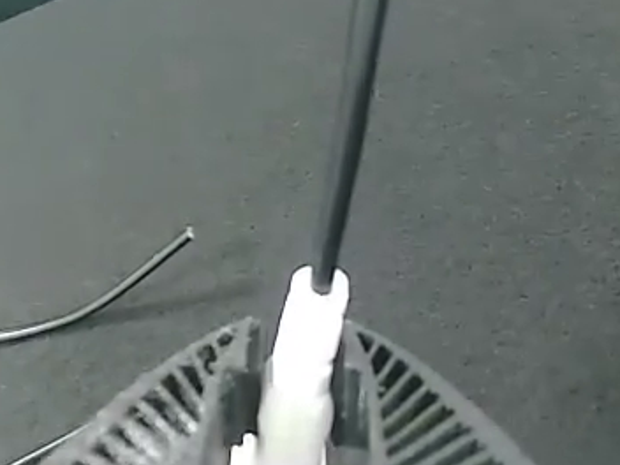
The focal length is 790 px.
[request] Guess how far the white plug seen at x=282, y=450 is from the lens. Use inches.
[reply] approx. 5 inches
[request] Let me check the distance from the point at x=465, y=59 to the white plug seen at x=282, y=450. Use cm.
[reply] approx. 18 centimeters
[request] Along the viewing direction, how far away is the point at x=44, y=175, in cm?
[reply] approx. 32 centimeters
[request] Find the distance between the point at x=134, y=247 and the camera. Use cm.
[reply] approx. 27 centimeters
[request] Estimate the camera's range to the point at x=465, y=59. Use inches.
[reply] approx. 10 inches
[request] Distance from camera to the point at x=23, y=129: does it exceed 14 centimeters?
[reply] yes
